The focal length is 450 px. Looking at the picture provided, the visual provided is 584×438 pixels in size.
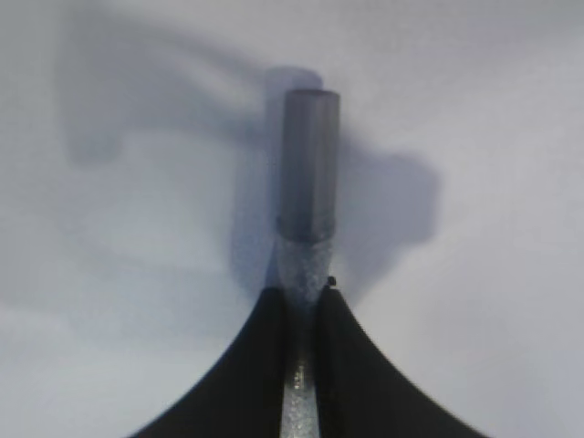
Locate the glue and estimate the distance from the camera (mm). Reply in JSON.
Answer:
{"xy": [307, 164], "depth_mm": 103}

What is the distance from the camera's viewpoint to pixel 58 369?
0.398ft

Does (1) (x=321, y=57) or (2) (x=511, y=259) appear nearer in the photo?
(1) (x=321, y=57)

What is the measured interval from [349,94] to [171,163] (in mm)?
44

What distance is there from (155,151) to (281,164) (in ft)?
0.095

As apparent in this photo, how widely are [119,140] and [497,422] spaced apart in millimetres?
144

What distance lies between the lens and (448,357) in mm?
135

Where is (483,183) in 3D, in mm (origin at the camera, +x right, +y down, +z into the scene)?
(48, -5, 115)

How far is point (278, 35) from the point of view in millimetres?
96

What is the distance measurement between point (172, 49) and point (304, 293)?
0.063 metres

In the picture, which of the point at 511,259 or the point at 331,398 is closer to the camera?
the point at 331,398

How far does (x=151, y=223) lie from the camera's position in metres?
0.108

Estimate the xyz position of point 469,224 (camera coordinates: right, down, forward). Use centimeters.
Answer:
(4.6, 0.5, 11.9)

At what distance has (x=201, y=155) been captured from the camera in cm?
10.4

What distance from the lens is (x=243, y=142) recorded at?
0.104 m

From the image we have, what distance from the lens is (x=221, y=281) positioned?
11.7 cm

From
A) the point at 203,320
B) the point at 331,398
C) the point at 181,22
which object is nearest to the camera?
the point at 331,398

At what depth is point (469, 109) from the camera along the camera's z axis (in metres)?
0.107
